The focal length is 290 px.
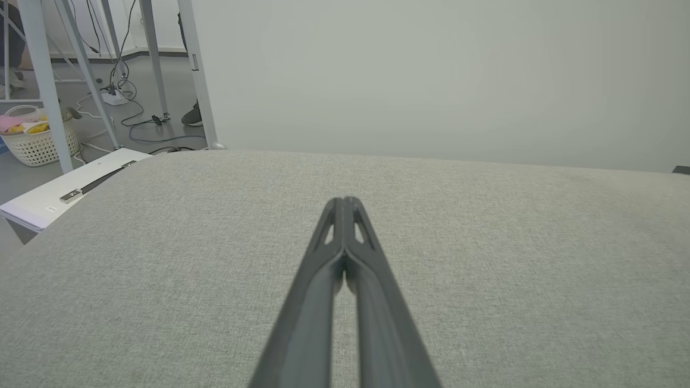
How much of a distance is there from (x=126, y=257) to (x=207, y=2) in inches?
19.33

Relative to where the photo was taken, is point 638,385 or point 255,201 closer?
point 638,385

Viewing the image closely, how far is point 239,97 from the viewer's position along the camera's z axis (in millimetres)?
613

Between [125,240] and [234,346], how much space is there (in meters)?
0.166

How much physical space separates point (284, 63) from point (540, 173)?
48.5 cm

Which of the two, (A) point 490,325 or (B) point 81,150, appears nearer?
(A) point 490,325

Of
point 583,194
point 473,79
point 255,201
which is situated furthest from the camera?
point 473,79

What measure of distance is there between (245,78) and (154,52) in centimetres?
93.7

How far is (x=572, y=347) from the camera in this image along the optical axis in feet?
0.688

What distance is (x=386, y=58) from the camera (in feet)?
1.806

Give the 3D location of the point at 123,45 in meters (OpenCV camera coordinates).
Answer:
(-1.646, -1.108, 2.007)

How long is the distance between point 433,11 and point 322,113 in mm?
278

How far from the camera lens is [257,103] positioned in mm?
619

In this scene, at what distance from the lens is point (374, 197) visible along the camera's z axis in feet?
1.115

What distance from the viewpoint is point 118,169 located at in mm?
682

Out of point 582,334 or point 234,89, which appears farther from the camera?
point 234,89

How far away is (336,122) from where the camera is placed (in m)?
0.634

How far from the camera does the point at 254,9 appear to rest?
513mm

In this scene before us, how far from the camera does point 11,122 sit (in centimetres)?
91.8

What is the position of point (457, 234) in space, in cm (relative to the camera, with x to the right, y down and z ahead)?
(11.1, 4.0, 29.4)

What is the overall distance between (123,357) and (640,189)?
2.025 ft

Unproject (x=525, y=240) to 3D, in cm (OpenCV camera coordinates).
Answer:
(17.9, 4.6, 29.4)

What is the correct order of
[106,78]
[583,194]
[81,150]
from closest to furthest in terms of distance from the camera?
[583,194], [81,150], [106,78]
